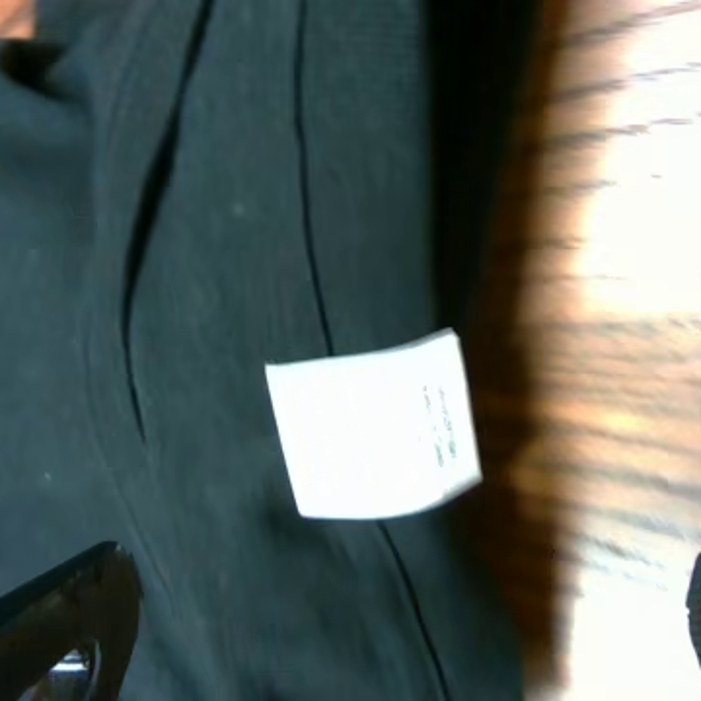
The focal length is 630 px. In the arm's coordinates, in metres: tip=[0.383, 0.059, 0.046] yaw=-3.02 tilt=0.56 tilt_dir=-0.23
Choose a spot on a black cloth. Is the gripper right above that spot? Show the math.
Black cloth: pixel (160, 185)
Spot straight below the gripper: (540, 454)
Gap right in the picture ≈ -0.065 m
Gap up in the picture ≈ 0.057 m
Picture right, in the arm's axes = (cos(yaw), sin(yaw)) = (cos(-3.02), sin(-3.02)) = (-0.993, -0.121)
Picture up, in the arm's axes = (-sin(yaw), cos(yaw)) = (0.121, -0.993)
Move = gap right × picture right + gap up × picture up = -0.065 × (-0.993, -0.121) + 0.057 × (0.121, -0.993) = (0.071, -0.049) m
Target = tip + move = (0.383, 0.059) + (0.071, -0.049) = (0.454, 0.010) m
Distance to move = √(0.071² + (-0.049)²) = 0.086 m
Lined up (within 0.02 m)? 0.086 ≥ 0.02, so no
